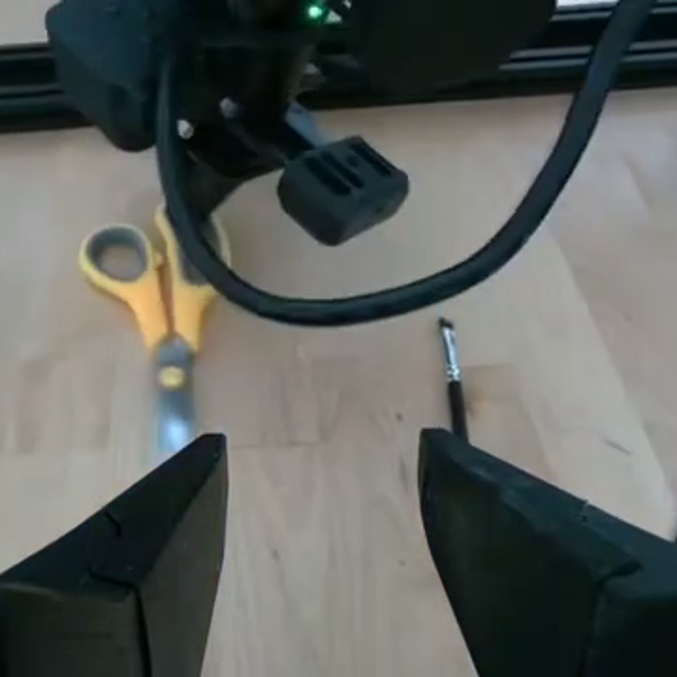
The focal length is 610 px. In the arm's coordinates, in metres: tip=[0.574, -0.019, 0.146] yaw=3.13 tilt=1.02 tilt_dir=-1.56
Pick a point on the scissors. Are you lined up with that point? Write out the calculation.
Scissors: pixel (160, 311)
Spot straight below the gripper: (307, 638)
Offset right in the picture ≈ -0.066 m
Offset up in the picture ≈ 0.146 m
Picture right, in the arm's axes = (cos(yaw), sin(yaw)) = (cos(3.13), sin(3.13)) = (-1.000, 0.012)
Picture up, in the arm's axes = (-sin(yaw), cos(yaw)) = (-0.012, -1.000)
Move = offset right * picture right + offset up * picture up = -0.066 * (-1.000, 0.012) + 0.146 * (-0.012, -1.000) = (0.064, -0.147) m
Target = tip + move = (0.574, -0.019) + (0.064, -0.147) = (0.638, -0.166) m
Distance to move = sqrt(0.064^2 + (-0.147)^2) = 0.160 m
Lined up (within 0.02 m)? 0.160 >= 0.02, so no
